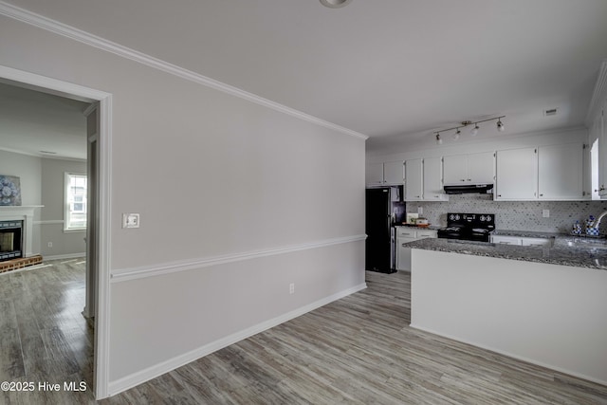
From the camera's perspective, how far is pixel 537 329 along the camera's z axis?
2479 millimetres

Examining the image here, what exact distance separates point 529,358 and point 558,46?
8.35 feet

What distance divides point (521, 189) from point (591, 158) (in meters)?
0.93

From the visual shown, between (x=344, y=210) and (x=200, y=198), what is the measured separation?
2.33 metres

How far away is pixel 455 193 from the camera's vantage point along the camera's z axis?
17.8 ft

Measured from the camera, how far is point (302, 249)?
3.58 m

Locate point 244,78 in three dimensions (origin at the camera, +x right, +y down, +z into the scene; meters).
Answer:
(-0.54, -1.13, 2.59)

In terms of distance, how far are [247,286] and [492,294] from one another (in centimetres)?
240

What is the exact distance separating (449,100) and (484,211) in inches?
120

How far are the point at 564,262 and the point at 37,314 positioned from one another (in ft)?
18.3

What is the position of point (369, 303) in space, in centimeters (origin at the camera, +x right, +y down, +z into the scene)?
(91, 140, 393)

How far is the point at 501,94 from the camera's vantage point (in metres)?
2.93

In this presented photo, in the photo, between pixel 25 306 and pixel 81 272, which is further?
pixel 81 272

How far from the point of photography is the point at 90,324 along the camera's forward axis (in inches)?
128

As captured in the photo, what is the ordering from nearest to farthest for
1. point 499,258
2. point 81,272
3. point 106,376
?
point 106,376, point 499,258, point 81,272

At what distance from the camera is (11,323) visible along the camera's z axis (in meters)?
3.21

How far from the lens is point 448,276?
2.97 meters

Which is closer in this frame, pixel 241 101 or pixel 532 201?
pixel 241 101

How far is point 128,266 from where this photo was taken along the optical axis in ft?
7.03

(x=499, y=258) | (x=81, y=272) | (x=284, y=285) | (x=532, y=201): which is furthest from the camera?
(x=81, y=272)

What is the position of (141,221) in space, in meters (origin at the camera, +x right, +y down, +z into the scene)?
(-1.26, 0.15, 2.22)

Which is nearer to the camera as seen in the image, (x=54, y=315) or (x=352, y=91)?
(x=352, y=91)

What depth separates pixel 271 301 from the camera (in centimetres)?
322
